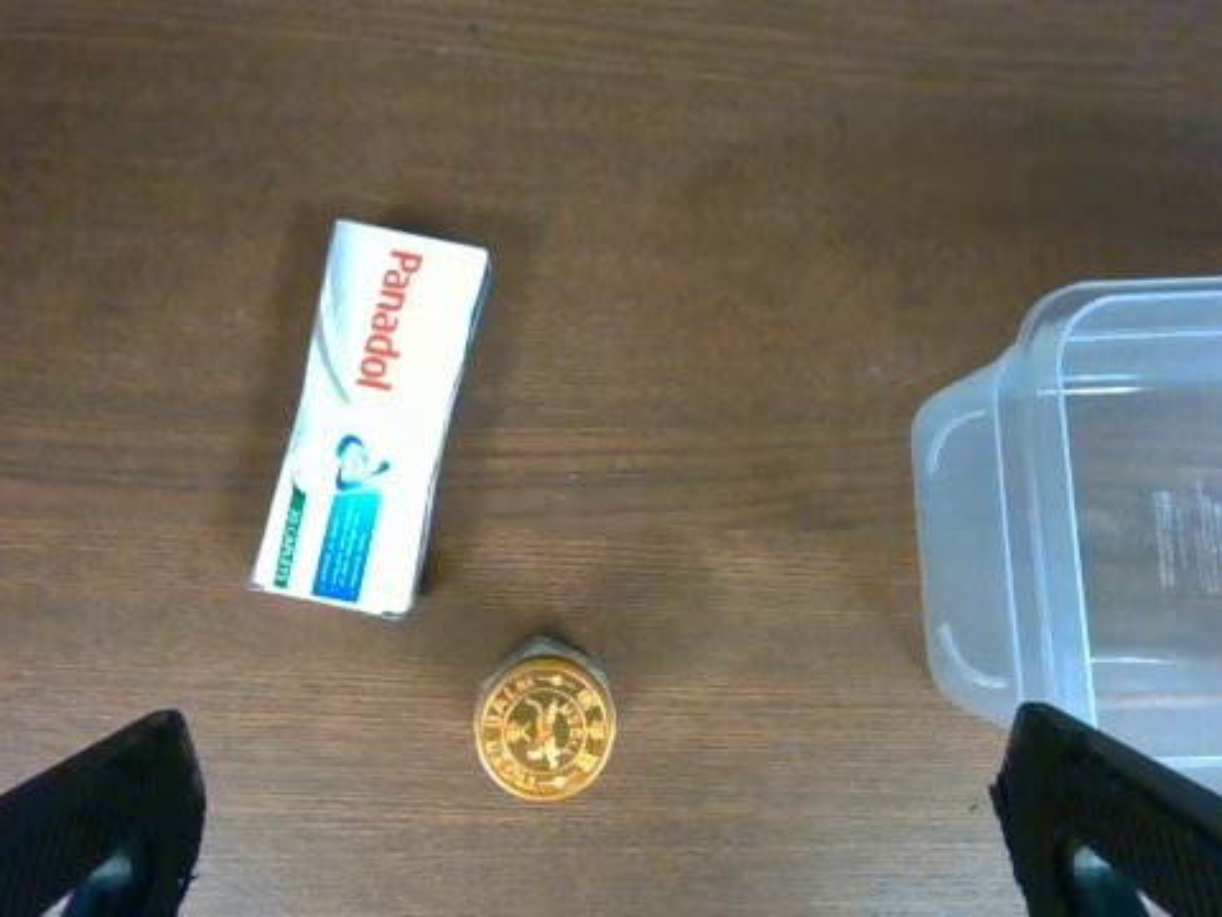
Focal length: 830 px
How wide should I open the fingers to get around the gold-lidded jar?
approximately 4.1 cm
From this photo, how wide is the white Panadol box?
approximately 4.6 cm
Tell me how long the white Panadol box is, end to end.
approximately 12.0 cm
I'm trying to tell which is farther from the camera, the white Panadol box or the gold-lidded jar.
the white Panadol box
